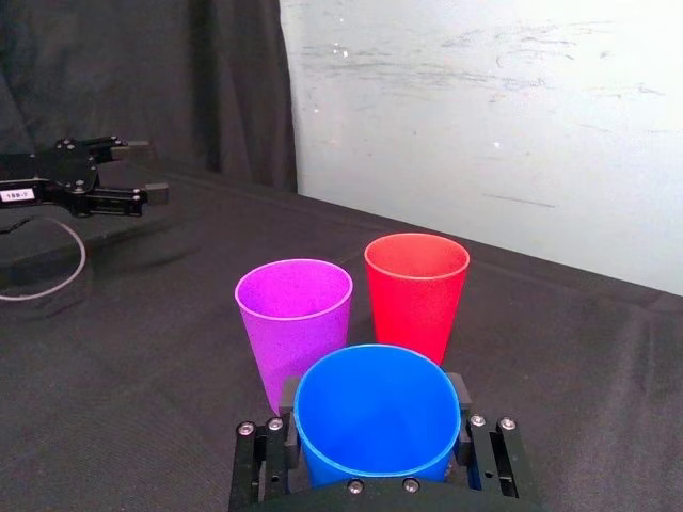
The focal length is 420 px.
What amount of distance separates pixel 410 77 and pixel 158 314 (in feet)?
1.992

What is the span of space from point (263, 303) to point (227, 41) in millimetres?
756

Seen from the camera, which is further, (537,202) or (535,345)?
(537,202)

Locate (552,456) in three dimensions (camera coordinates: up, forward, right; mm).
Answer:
(-104, 224, 111)

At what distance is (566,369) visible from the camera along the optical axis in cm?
28.3

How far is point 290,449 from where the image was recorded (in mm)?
149

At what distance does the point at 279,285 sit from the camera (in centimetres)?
25.8

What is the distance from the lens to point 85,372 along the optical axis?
0.946ft

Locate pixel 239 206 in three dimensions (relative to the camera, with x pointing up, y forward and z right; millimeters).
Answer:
(78, 583, -147)

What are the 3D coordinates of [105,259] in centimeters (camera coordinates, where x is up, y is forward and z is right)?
(0.3, 44.4, -25.6)

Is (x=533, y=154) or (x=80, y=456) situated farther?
(x=533, y=154)

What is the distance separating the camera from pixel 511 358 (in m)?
0.294

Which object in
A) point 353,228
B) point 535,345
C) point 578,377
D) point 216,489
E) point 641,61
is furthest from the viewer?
point 641,61

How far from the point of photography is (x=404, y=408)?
18.0 cm

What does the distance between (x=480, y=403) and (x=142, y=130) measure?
0.797 meters

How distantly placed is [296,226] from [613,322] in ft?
1.115

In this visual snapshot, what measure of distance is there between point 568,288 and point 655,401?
0.440ft

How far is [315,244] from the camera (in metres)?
0.467

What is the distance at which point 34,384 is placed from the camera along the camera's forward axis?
27.9cm

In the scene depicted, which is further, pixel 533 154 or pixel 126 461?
pixel 533 154

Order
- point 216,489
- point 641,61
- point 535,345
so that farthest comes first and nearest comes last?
point 641,61 > point 535,345 > point 216,489

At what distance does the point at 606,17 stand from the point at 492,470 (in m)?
0.636

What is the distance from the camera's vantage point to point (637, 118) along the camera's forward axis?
56.4 centimetres
